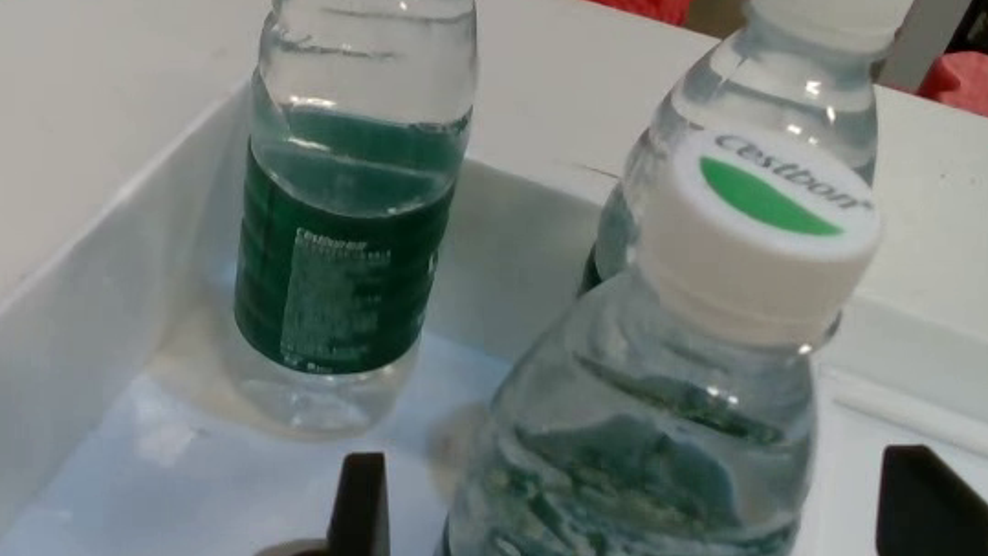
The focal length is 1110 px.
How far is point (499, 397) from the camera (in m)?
0.20
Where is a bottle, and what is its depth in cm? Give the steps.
Location: (622, 522)
Edges: (536, 343), (811, 455)
Span in pixels = sqrt((811 - 536)^2 + (455 - 343)^2) = 297 px
Actual span ≈ 4.9 cm
Depth = focal length * actual span / span in pixels = 1110 * 4.9 / 297 = 18.3 cm
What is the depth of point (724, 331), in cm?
16.1
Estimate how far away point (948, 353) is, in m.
0.33
